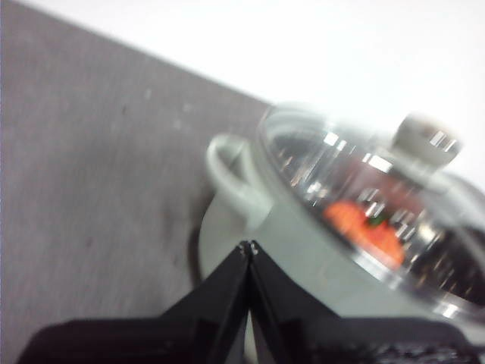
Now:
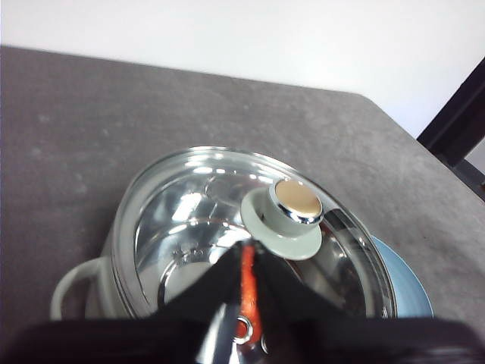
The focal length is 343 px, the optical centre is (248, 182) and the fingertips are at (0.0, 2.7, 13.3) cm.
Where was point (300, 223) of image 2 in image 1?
[438, 149]
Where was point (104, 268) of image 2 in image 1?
[246, 151]
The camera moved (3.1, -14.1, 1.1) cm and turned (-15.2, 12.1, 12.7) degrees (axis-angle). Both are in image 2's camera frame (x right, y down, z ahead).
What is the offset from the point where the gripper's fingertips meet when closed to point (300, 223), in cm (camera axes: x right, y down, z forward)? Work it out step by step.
Same point in image 1: (438, 149)
Lens distortion: small
With the camera's turn undone = (438, 149) rotated by (15.2, -12.1, -12.7) degrees = (341, 26)
Parallax in y = 26 - 223 = -197 px
Pixels from centre = 26 - 182 = -156 px
Depth = (focal length * move down - pixels from centre * move ahead) / parallax = (343 * (-14.1) - (-156) * 1.1) / (-197) = (-4836.3 - (-171.6)) / (-197) = -4664.7 / (-197) = 23.7 cm
Right of the camera = (x - centre x) * depth / focal length = (300 - 248) * 23.7 / 343 = 3.6 cm
Down from the camera = (y - centre y) * depth / focal length = (223 - 182) * 23.7 / 343 = 2.8 cm
Offset = (right, down, depth) - fingertips = (3.6, 2.8, 23.7) - (0.0, 2.7, 13.3) = (3.6, 0.1, 10.4) cm
Between the fingers? no
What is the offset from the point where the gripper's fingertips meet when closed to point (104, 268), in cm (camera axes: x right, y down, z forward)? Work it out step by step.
Same point in image 1: (246, 151)
Lens distortion: small
With the camera's turn undone = (246, 151) rotated by (15.2, -12.1, -12.7) degrees = (152, 63)
Parallax in y = 63 - 268 = -205 px
Pixels from centre = 63 - 182 = -119 px
Depth = (focal length * move down - pixels from centre * move ahead) / parallax = (343 * (-14.1) - (-119) * 1.1) / (-205) = (-4836.3 - (-130.9)) / (-205) = -4705.4 / (-205) = 23.0 cm
Right of the camera = (x - centre x) * depth / focal length = (104 - 248) * 23.0 / 343 = -9.7 cm
Down from the camera = (y - centre y) * depth / focal length = (268 - 182) * 23.0 / 343 = 5.8 cm
Offset = (right, down, depth) - fingertips = (-9.7, 5.8, 23.0) - (0.0, 2.7, 13.3) = (-9.7, 3.1, 9.7) cm
Between the fingers? no
